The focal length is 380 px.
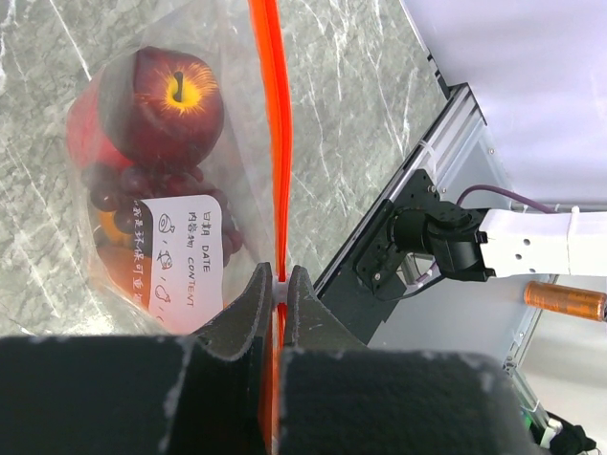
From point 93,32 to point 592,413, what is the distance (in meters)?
1.204

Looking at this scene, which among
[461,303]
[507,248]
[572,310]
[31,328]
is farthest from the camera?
[572,310]

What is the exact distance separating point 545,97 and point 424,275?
33.4cm

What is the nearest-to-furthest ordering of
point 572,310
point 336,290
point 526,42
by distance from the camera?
point 336,290, point 526,42, point 572,310

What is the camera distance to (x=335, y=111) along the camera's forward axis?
481 millimetres

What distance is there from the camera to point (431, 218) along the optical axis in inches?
18.42

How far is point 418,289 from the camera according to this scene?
0.581 meters

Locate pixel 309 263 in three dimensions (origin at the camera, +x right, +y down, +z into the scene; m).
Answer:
(0.008, 0.045, 0.471)

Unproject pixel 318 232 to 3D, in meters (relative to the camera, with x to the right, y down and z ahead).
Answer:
(0.019, 0.007, 0.476)

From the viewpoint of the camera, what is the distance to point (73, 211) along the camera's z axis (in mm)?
320

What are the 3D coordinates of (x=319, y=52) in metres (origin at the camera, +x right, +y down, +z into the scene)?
(0.019, -0.216, 0.460)

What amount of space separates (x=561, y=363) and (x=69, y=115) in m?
1.109

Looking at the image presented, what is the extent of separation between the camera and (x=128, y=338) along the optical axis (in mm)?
34

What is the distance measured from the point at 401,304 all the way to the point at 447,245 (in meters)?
0.173

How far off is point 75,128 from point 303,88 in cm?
25.0

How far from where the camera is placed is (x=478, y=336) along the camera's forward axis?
0.722 metres

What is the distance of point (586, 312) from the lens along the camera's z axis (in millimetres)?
722

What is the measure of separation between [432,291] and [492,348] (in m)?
0.260

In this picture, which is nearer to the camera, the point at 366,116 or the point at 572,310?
the point at 366,116

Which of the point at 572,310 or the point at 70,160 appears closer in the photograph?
the point at 70,160

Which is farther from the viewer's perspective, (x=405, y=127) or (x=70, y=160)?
(x=405, y=127)

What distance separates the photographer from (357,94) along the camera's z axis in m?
0.500

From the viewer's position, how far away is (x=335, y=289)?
494 mm
